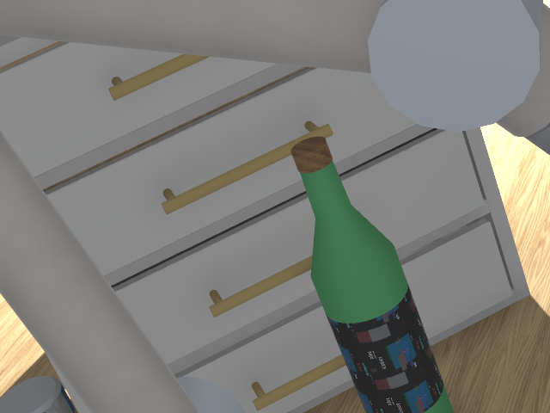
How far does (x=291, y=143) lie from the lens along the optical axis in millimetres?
903

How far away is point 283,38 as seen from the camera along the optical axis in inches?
24.13

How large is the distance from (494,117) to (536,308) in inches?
20.63

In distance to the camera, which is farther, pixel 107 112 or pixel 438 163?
pixel 438 163

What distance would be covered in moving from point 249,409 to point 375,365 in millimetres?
174

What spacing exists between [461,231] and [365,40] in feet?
1.539

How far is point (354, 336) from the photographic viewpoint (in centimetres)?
89.0

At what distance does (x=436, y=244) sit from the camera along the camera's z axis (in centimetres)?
102.7

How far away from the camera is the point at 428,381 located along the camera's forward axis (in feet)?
3.017

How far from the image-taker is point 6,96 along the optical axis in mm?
849

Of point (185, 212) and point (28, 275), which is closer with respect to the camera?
point (28, 275)

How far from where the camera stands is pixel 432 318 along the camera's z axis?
3.437 feet

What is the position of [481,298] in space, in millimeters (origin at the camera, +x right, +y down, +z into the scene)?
(208, 93, 1058)

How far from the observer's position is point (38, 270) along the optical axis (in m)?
0.783

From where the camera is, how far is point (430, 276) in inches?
40.56

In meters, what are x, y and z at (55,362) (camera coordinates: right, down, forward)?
(-0.173, 0.123, 0.829)

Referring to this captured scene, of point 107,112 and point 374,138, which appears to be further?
point 374,138

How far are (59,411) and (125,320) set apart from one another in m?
0.252

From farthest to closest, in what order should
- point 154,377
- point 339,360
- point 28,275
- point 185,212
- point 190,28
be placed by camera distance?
point 339,360
point 185,212
point 154,377
point 28,275
point 190,28

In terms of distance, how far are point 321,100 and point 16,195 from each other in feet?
0.969

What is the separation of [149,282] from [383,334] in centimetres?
21.5

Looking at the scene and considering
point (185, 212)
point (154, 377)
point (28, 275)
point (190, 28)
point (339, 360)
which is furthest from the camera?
point (339, 360)

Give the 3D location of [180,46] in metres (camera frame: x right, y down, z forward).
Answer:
(-0.058, -0.098, 0.643)
